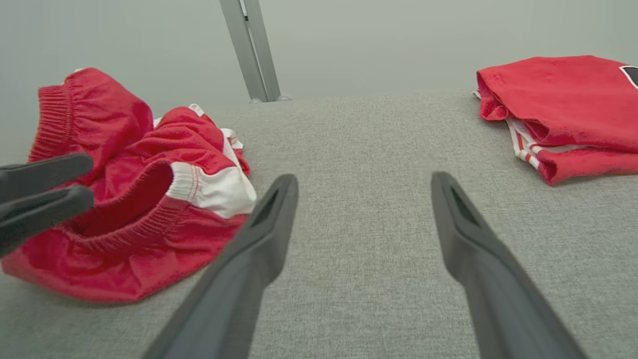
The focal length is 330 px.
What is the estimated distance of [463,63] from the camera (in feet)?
2.27

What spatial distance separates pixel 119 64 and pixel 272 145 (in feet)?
2.11

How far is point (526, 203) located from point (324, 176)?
155 mm

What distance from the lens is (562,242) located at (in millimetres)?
198

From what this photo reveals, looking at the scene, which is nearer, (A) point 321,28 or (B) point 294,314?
(B) point 294,314

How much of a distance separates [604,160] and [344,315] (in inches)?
8.80

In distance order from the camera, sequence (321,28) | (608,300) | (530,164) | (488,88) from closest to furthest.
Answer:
1. (608,300)
2. (530,164)
3. (488,88)
4. (321,28)

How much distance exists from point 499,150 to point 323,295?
0.20 m

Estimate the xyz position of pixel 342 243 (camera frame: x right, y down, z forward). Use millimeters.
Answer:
(16, 43, 226)

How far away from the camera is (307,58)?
726 millimetres

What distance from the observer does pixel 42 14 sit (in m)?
0.72

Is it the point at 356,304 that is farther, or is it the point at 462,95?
the point at 462,95

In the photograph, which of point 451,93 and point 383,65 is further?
point 383,65

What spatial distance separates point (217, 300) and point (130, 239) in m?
0.17

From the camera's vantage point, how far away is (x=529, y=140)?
264 millimetres

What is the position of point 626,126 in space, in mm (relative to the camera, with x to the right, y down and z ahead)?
(255, -43, 245)

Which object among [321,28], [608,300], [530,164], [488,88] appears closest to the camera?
[608,300]

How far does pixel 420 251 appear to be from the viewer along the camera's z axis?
211mm

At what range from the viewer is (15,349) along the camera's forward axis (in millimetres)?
211

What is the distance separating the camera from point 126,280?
22.3 cm

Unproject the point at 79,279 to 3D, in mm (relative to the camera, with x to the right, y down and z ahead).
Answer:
(-150, 62, 223)

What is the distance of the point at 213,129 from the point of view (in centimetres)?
25.3

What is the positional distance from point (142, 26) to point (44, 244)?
0.65 meters
